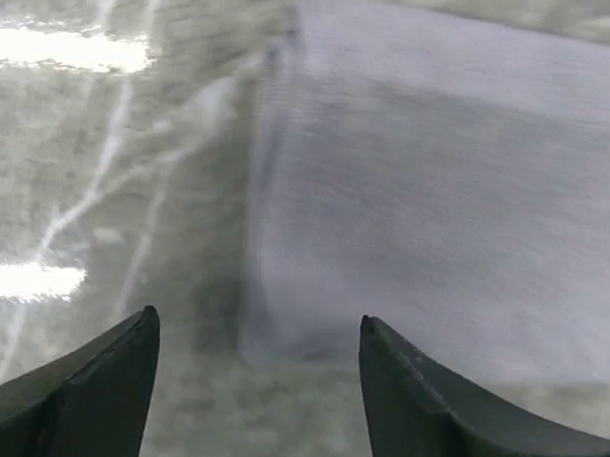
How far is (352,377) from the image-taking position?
0.208 metres

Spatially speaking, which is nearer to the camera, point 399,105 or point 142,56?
point 142,56

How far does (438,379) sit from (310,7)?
0.130 metres

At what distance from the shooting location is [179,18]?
0.553ft

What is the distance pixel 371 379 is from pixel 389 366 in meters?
0.022

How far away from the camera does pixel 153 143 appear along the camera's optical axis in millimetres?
173

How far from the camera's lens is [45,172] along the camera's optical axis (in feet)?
0.546

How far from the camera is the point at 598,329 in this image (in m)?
0.231

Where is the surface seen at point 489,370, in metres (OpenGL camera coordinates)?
(0.077, -0.059, -0.223)

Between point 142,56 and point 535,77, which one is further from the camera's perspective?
point 535,77

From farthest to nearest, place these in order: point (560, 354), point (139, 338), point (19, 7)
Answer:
1. point (560, 354)
2. point (19, 7)
3. point (139, 338)

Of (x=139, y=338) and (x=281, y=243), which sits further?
(x=281, y=243)

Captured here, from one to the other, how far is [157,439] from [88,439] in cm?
10.8

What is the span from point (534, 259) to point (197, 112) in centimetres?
14.1

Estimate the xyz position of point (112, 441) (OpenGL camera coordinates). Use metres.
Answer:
(-0.040, -0.045, -0.107)

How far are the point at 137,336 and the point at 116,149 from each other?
0.235ft

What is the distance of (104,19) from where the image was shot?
0.163 meters

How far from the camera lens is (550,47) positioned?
0.199m

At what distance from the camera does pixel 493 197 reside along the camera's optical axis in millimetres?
204

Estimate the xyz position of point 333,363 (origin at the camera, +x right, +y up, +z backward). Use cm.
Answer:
(1.1, -5.2, -20.4)

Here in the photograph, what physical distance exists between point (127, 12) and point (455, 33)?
0.358 feet

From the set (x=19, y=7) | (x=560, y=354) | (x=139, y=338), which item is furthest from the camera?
(x=560, y=354)

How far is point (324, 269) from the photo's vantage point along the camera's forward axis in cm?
19.4
